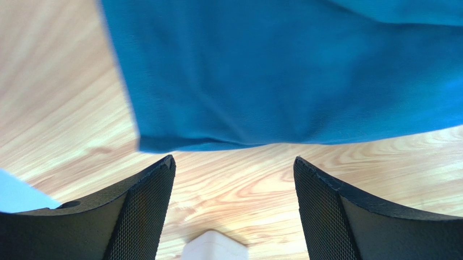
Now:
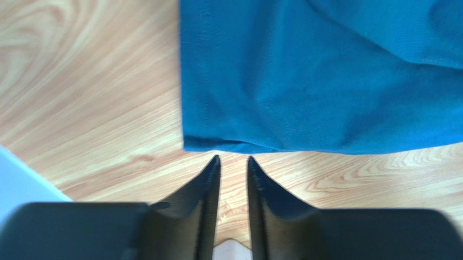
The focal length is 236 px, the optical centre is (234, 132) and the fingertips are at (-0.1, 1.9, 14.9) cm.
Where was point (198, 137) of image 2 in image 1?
[155, 136]
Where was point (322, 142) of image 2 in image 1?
[284, 132]
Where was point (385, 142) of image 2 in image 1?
[361, 129]
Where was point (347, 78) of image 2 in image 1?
[306, 50]
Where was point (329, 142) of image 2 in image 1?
[292, 131]
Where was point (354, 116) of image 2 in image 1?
[320, 99]
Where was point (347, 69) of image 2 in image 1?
[305, 39]
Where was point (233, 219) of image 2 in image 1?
[209, 210]
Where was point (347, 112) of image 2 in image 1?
[310, 94]
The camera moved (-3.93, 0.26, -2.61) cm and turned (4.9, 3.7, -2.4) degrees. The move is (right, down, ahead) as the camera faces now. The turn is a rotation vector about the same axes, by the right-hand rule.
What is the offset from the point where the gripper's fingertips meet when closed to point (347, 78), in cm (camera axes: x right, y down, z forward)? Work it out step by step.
Same point in image 1: (306, 50)
Lens distortion: small
With the camera's turn undone = (306, 50) rotated by (-4.9, -3.7, 2.4) degrees = (291, 76)
Shift in x = 291 - 347 = -56 px
Pixels from centre = 291 - 234 = 57 px
Depth = (focal length * move right - pixels from centre * move ahead) / shift = (236 * (-3.93) - 57 * (-2.61)) / (-56) = (-927.48 - (-148.77)) / (-56) = -778.71 / (-56) = 13.9 cm
Right of the camera = (x - centre x) * depth / focal length = (347 - 234) * 13.9 / 236 = 6.7 cm
Down from the camera = (y - centre y) * depth / focal length = (78 - 132) * 13.9 / 236 = -3.2 cm
From the fingertips = (right, down, depth) - fingertips = (6.7, -3.2, 13.9) - (-0.1, 1.9, 14.9) = (6.8, -5.1, -1.0) cm
Would closing now pinch that exact spot? no
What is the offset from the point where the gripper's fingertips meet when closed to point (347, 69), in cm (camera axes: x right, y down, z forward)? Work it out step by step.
Same point in image 1: (305, 39)
Lens distortion: small
With the camera's turn undone = (305, 39) rotated by (-4.9, -3.7, 2.4) degrees = (290, 66)
Shift in x = 290 - 347 = -57 px
Pixels from centre = 290 - 234 = 56 px
Depth = (focal length * move right - pixels from centre * move ahead) / shift = (236 * (-3.93) - 56 * (-2.61)) / (-57) = (-927.48 - (-146.16)) / (-57) = -781.32 / (-57) = 13.7 cm
Right of the camera = (x - centre x) * depth / focal length = (347 - 234) * 13.7 / 236 = 6.6 cm
Down from the camera = (y - centre y) * depth / focal length = (69 - 132) * 13.7 / 236 = -3.7 cm
From the fingertips = (right, down, depth) - fingertips = (6.6, -3.7, 13.7) - (-0.1, 1.9, 14.9) = (6.7, -5.6, -1.2) cm
Would closing now pinch that exact spot? no
